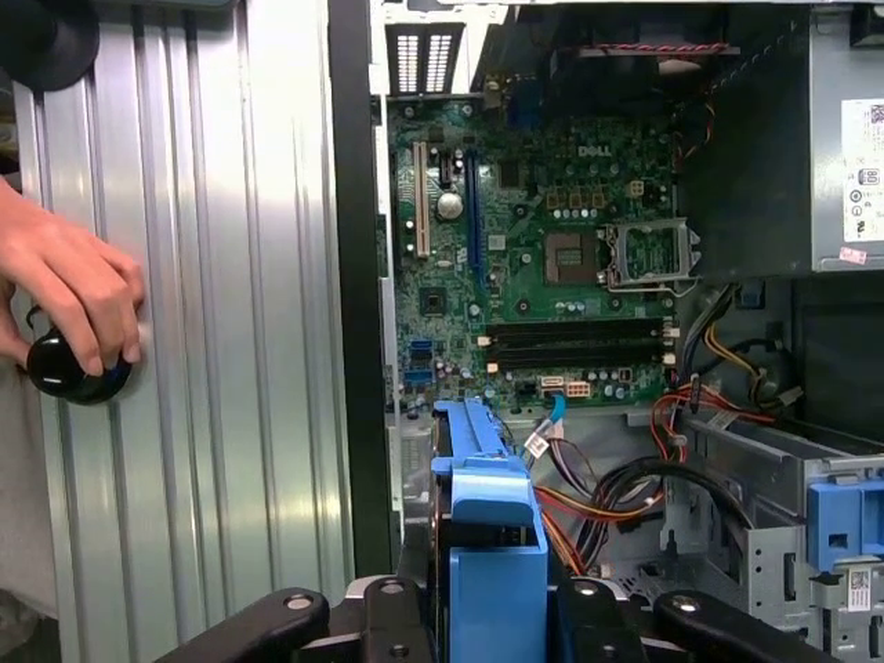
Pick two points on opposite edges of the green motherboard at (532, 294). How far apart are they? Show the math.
True span: about 21.7 cm
Endpoints: (531, 128), (533, 404)
Span in pixels = sqrt((533 - 531)^2 + (404 - 128)^2) = 276 px
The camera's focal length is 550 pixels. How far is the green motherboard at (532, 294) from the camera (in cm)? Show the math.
Depth = focal length * true span / span in pixels = 550 * 21.7 / 276 = 43.2 cm
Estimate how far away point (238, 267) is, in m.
0.43
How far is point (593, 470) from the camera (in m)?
0.45
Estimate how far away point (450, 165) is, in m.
0.42
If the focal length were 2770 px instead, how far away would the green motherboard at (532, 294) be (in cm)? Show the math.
Depth = focal length * true span / span in pixels = 2770 * 21.7 / 276 = 217.8 cm
